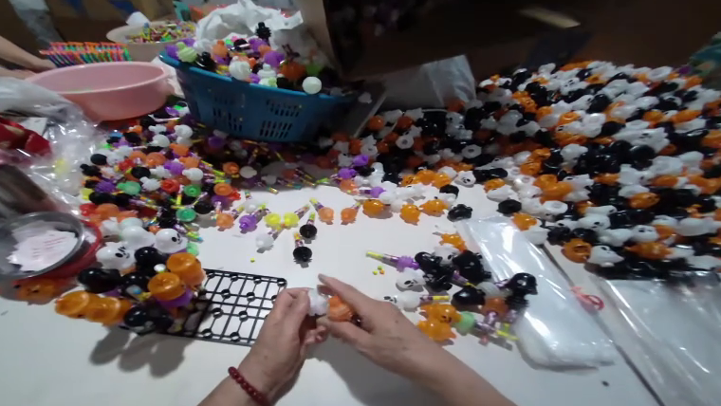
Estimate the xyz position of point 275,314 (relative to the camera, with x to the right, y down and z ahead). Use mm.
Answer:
(-99, 173, 326)

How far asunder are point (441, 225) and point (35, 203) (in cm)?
70.3

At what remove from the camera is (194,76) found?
490 mm

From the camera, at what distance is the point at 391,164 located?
703 millimetres

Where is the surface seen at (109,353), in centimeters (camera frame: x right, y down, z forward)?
(-31.1, 24.8, 30.8)

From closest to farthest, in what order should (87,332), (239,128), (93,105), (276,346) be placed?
(276,346), (87,332), (239,128), (93,105)

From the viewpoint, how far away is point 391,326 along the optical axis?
10.94 inches

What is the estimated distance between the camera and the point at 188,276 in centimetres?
31.3

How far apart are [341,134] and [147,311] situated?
24.44 inches

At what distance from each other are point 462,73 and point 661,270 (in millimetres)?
702

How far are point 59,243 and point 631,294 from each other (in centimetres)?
89.6

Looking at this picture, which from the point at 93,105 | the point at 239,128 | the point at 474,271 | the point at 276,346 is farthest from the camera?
the point at 93,105

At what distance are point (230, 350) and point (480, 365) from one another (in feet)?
1.059

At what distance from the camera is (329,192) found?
641 mm

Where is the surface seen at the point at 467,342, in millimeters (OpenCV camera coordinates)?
(144, 253, 414)

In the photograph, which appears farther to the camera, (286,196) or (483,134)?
(483,134)

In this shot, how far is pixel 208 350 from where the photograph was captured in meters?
0.336

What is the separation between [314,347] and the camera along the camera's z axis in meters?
0.353

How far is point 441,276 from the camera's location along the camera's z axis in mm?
463

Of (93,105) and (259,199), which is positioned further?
(93,105)

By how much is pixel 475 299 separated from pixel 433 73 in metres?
0.724

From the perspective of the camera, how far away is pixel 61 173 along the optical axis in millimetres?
509

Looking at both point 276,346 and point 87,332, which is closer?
point 276,346
